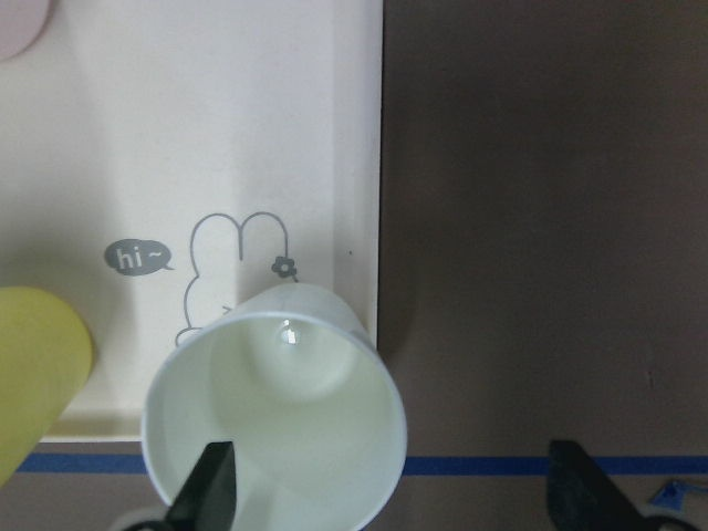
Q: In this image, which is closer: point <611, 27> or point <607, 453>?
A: The nearer one is point <611, 27>.
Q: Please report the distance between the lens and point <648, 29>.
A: Approximately 21.2 centimeters.
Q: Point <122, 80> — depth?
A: 20.8 centimeters or so.
